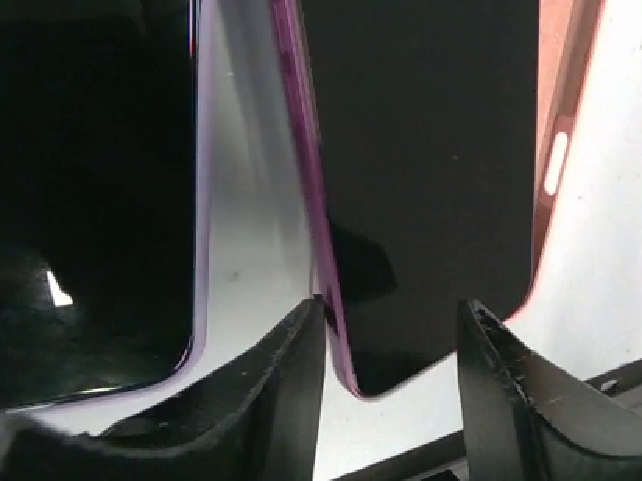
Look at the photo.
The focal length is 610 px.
In the depth comparison of the point at (197,284) and the point at (176,413), the closer one is the point at (176,413).
The segment joining the point at (287,31) and the point at (368,421) has a length of 129mm.
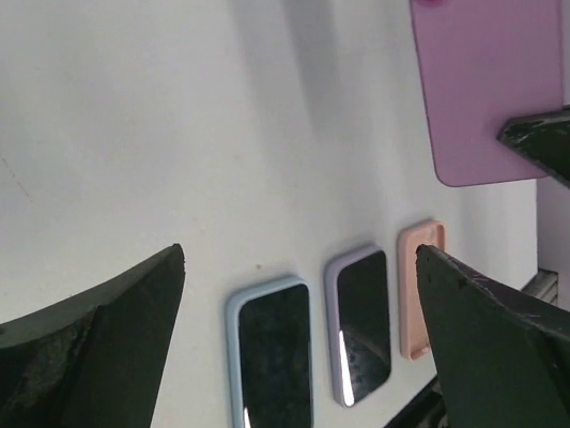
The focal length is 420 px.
In the depth comparison of the point at (466,246) and the point at (435,345), the closer one is the point at (435,345).
The segment joining the point at (155,23) and the point at (532,6) has a length of 211mm.
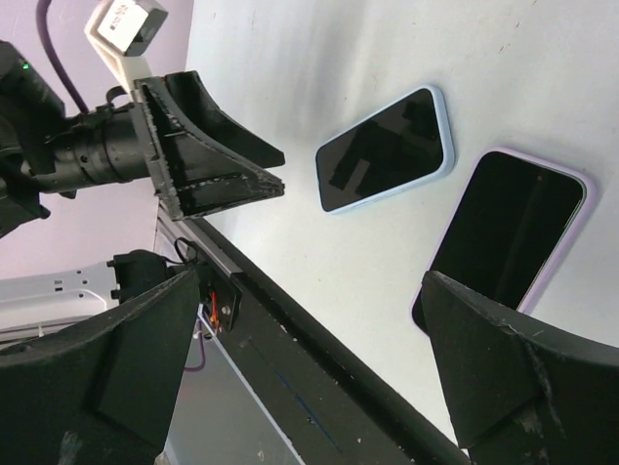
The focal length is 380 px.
The segment joining the point at (455,84) and the point at (277,92) has a length of 252mm.
